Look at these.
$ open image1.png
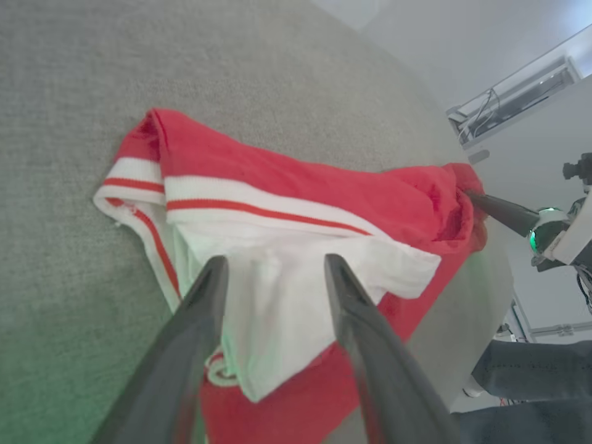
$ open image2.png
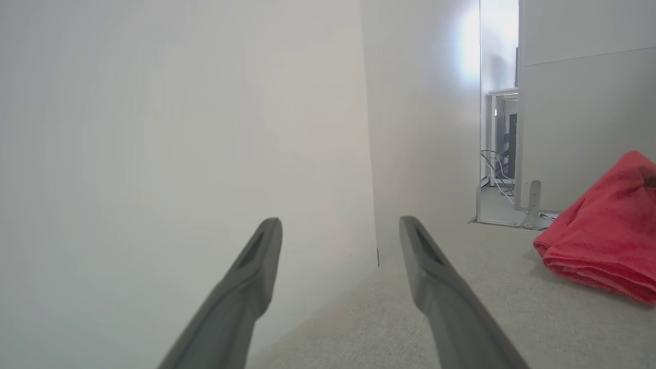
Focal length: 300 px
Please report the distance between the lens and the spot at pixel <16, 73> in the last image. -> Approx. 24.4 cm
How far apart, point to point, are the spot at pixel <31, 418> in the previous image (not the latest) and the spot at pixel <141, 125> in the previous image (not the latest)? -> Approx. 12.3 cm
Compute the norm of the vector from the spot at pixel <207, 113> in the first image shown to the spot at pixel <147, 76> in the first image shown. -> Approx. 3.7 cm
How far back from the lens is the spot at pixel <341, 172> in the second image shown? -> Approx. 58.1 cm
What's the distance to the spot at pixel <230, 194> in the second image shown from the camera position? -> Approx. 41.0 cm
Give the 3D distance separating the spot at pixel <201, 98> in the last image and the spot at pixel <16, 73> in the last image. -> Approx. 16.5 cm
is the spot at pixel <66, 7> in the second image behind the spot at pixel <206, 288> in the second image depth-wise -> No
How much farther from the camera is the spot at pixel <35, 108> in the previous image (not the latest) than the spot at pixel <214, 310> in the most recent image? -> 5.0 cm
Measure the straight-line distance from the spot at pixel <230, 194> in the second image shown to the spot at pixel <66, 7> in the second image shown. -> Approx. 25.1 cm
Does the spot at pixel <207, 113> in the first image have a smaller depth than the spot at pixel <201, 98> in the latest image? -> Yes
